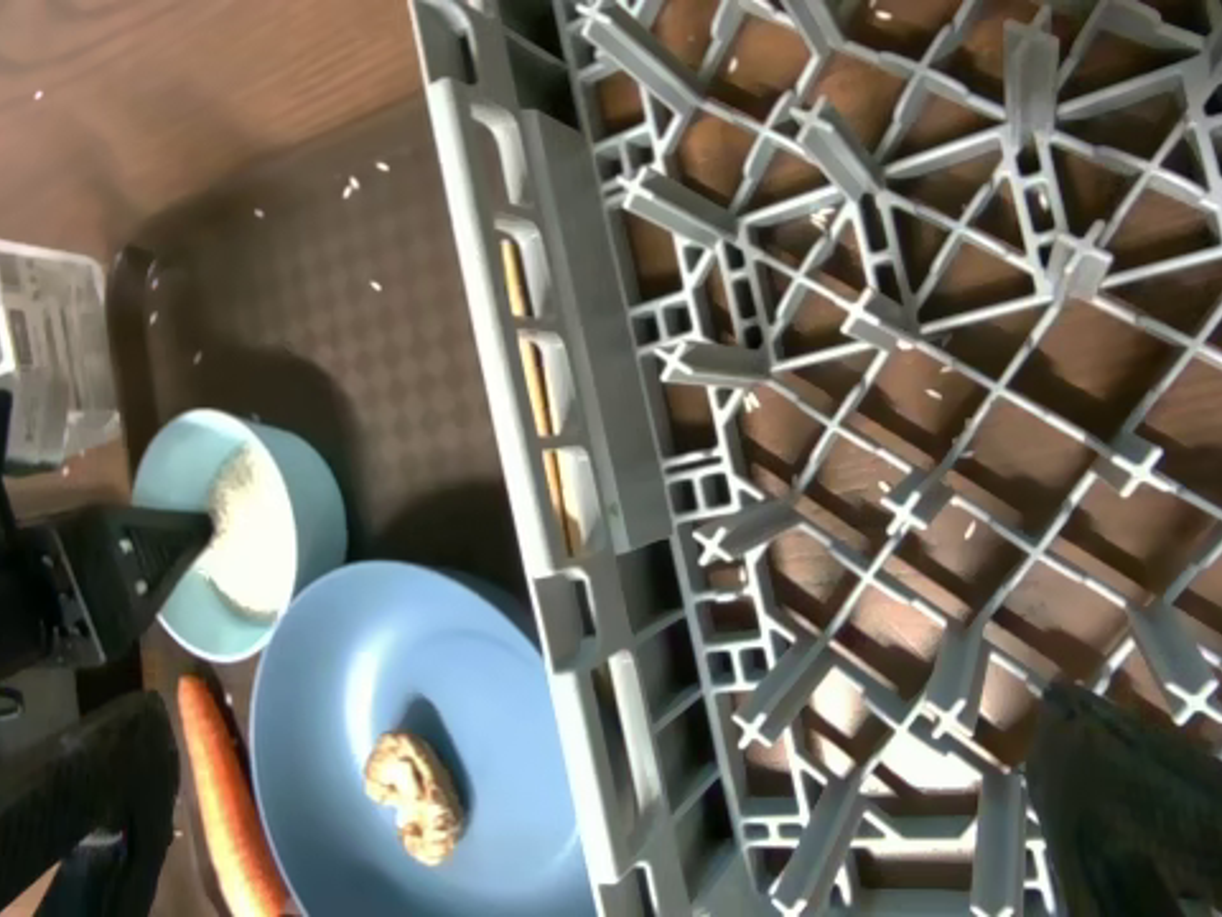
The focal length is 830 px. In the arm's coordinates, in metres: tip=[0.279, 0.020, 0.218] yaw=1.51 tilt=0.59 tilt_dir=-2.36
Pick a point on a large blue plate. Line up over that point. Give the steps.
Large blue plate: at (398, 653)
Spot straight below the gripper: (887, 529)
Offset right in the picture ≈ -0.222 m
Offset up in the picture ≈ -0.076 m
Picture right, in the arm's axes = (cos(yaw), sin(yaw)) = (cos(1.51), sin(1.51)) = (0.061, 0.998)
Picture up, in the arm's axes = (-sin(yaw), cos(yaw)) = (-0.998, 0.061)
Move = offset right × picture right + offset up × picture up = -0.222 × (0.061, 0.998) + (-0.076) × (-0.998, 0.061) = (0.062, -0.226) m
Target = tip + move = (0.279, 0.020) + (0.062, -0.226) = (0.341, -0.206) m
Length of the move = √(0.062² + (-0.226)²) = 0.234 m
Lined up to begin with (within 0.02 m)? 0.234 ≥ 0.02, so no
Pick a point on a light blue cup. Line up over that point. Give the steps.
Light blue cup: at (204, 434)
Spot straight below the gripper: (887, 529)
Offset right in the picture ≈ -0.335 m
Offset up in the picture ≈ 0.028 m
Picture right, in the arm's axes = (cos(yaw), sin(yaw)) = (cos(1.51), sin(1.51)) = (0.061, 0.998)
Picture up, in the arm's axes = (-sin(yaw), cos(yaw)) = (-0.998, 0.061)
Move = offset right × picture right + offset up × picture up = -0.335 × (0.061, 0.998) + 0.028 × (-0.998, 0.061) = (-0.048, -0.333) m
Target = tip + move = (0.279, 0.020) + (-0.048, -0.333) = (0.231, -0.313) m
Length of the move = √((-0.048)² + (-0.333)²) = 0.336 m
Lined up to begin with (within 0.02 m)? 0.336 ≥ 0.02, so no
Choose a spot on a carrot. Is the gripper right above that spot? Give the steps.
Carrot: at (240, 854)
Spot straight below the gripper: (887, 529)
Offset right in the picture ≈ -0.325 m
Offset up in the picture ≈ -0.197 m
Picture right, in the arm's axes = (cos(yaw), sin(yaw)) = (cos(1.51), sin(1.51)) = (0.061, 0.998)
Picture up, in the arm's axes = (-sin(yaw), cos(yaw)) = (-0.998, 0.061)
Move = offset right × picture right + offset up × picture up = -0.325 × (0.061, 0.998) + (-0.197) × (-0.998, 0.061) = (0.177, -0.336) m
Target = tip + move = (0.279, 0.020) + (0.177, -0.336) = (0.456, -0.316) m
Length of the move = √(0.177² + (-0.336)²) = 0.380 m
Lined up (within 0.02 m)? 0.380 ≥ 0.02, so no
